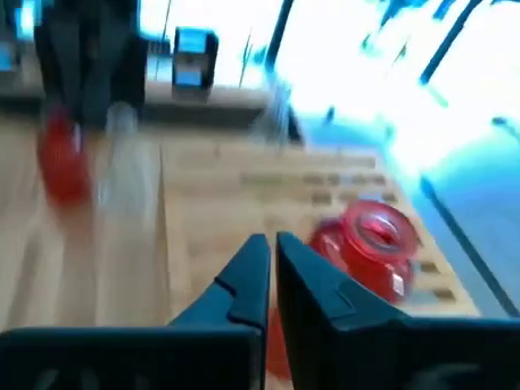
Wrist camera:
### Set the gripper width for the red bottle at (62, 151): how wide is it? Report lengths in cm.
5.6 centimeters.

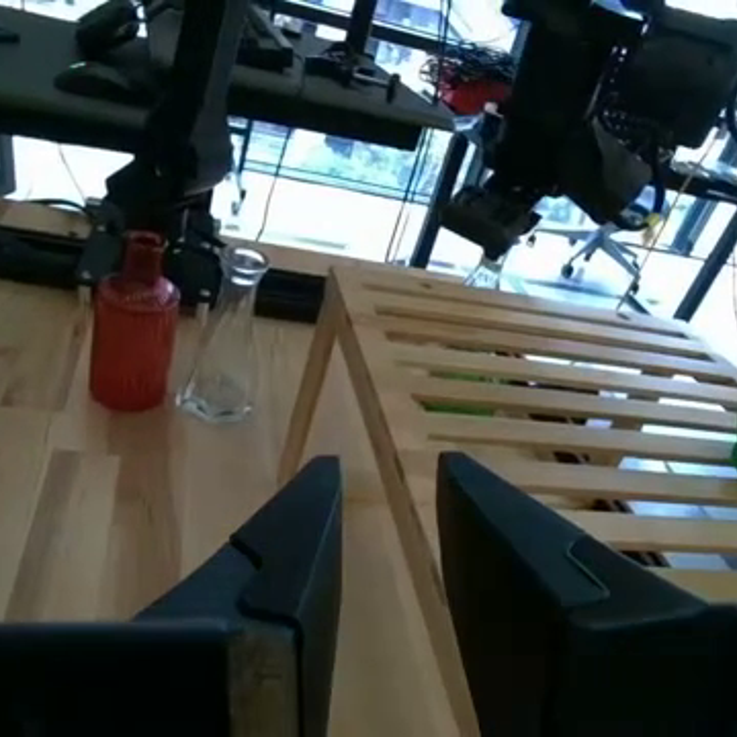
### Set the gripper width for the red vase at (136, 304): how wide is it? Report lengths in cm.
5.5 centimeters.

